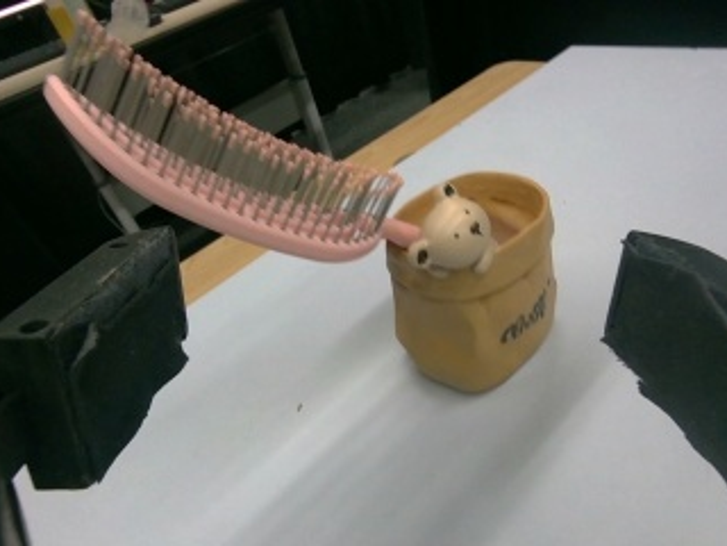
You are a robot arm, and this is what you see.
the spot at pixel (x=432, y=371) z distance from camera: 24 centimeters.
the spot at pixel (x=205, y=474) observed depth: 25 centimeters.
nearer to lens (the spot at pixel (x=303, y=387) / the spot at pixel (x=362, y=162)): The spot at pixel (x=303, y=387).
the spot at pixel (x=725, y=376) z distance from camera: 7 centimeters.
